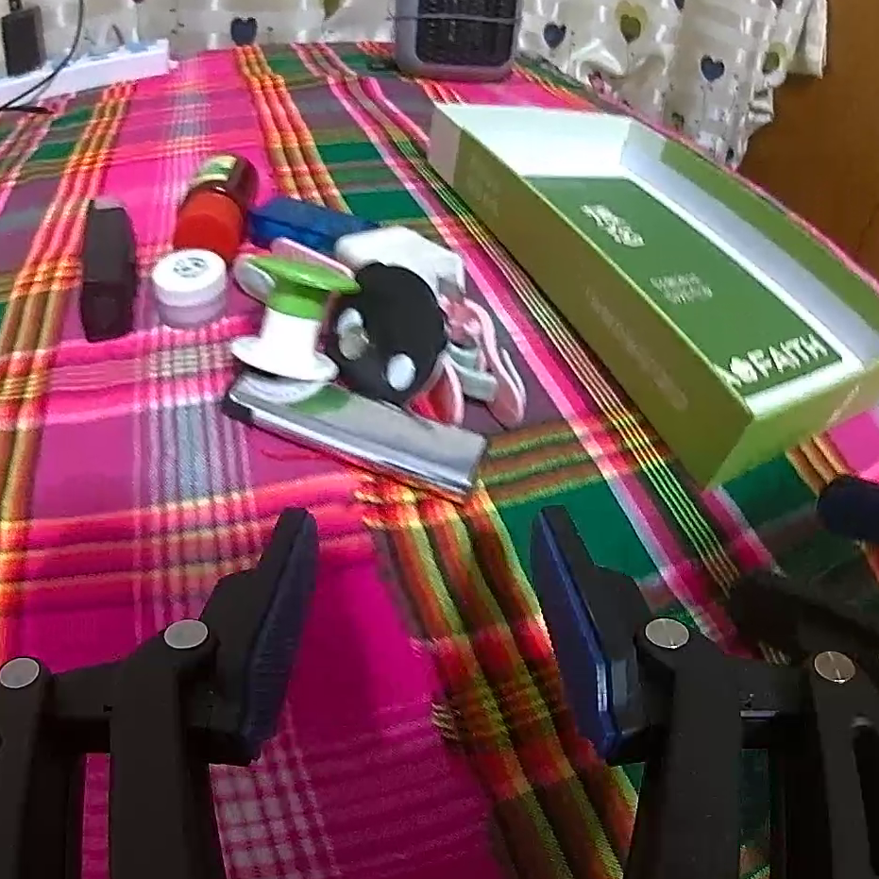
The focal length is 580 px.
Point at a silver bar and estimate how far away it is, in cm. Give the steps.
Location: (362, 431)
Edges: (233, 383), (477, 471)
Apparent size = √((477 - 233)² + (471 - 383)²) = 259 px
Physical size ≈ 7.5 cm
Distance = focal length · physical size / apparent size = 580 · 7.5 / 259 = 16.8 cm
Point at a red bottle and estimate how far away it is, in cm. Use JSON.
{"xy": [215, 203], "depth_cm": 21.2}
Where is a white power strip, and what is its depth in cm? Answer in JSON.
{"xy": [45, 85], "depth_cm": 41.5}
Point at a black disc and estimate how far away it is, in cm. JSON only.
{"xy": [390, 340], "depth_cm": 17.3}
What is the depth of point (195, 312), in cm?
19.3
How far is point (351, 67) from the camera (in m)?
0.506
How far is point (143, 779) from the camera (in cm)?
4.8
